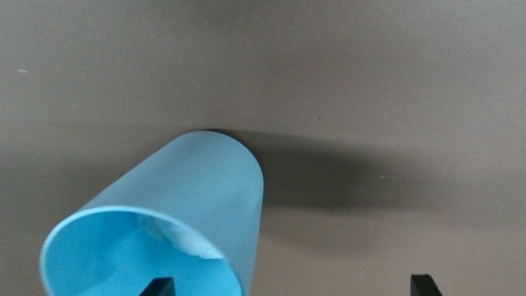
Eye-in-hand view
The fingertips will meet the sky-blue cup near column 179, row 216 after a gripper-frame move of 0.04m left, 0.04m up and 0.02m back.
